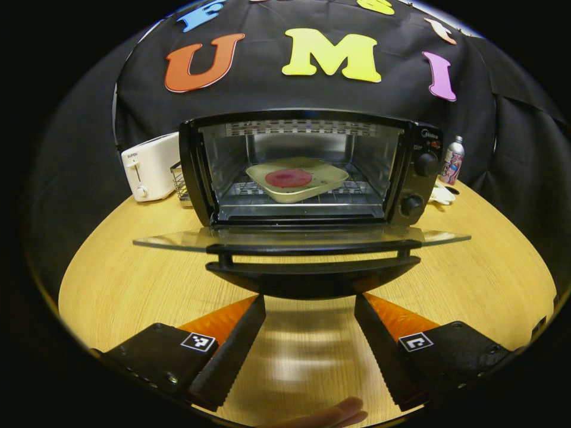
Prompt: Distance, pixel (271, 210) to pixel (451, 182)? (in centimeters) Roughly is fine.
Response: 54 cm

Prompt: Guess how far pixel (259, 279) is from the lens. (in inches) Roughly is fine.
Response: 4 in

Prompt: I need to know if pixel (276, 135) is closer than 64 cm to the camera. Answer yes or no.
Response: yes

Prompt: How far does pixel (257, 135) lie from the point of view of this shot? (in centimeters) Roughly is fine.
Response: 41 cm

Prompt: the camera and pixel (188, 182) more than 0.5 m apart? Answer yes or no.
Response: no

